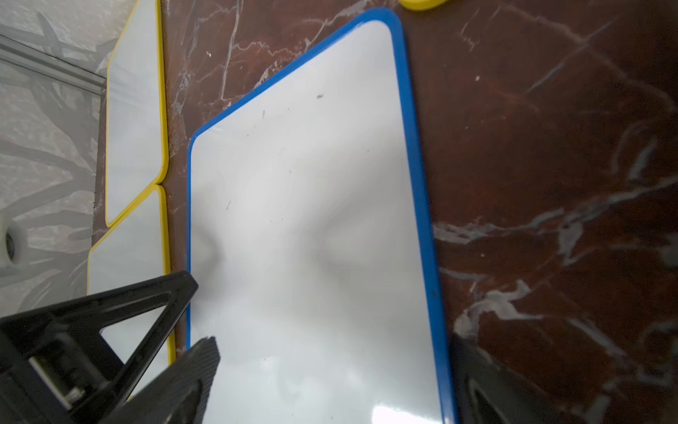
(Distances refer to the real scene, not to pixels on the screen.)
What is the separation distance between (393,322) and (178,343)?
22.2cm

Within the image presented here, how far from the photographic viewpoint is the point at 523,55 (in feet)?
0.301

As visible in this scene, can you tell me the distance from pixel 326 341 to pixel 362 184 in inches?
3.18

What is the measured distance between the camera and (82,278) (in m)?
0.459

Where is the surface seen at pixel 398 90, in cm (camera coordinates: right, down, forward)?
(3.3, -5.6, 11.7)

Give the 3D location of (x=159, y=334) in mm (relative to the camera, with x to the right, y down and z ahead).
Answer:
(-100, 66, 139)

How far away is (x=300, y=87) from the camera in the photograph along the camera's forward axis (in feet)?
0.507

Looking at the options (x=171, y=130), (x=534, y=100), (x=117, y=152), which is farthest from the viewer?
(x=117, y=152)

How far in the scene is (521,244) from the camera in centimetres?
8.8

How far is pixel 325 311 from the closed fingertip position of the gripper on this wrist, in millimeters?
36

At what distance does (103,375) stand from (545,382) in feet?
0.649

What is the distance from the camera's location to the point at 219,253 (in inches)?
7.61

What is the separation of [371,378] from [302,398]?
0.050 metres

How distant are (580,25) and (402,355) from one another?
13.4 cm

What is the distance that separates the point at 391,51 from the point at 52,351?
0.214 meters

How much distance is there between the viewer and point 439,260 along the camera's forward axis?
10.3cm

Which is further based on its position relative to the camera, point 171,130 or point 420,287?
point 171,130

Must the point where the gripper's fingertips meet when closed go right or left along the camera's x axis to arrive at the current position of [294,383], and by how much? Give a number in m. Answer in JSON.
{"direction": "left", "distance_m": 0.022}

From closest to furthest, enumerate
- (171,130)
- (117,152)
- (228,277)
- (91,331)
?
(91,331) → (228,277) → (171,130) → (117,152)

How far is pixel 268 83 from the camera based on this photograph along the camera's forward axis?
174 mm

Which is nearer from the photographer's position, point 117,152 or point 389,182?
point 389,182

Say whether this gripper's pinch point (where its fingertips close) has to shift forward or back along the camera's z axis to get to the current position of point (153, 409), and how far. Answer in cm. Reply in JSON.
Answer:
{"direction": "back", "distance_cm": 3.2}

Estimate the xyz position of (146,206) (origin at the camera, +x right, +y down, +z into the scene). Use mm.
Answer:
(-220, -8, 285)

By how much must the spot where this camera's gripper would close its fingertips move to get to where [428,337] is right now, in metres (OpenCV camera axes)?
(0.041, -0.001, 0.006)

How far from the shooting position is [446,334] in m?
0.099

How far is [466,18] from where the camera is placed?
104mm

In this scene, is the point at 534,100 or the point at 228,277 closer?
the point at 534,100
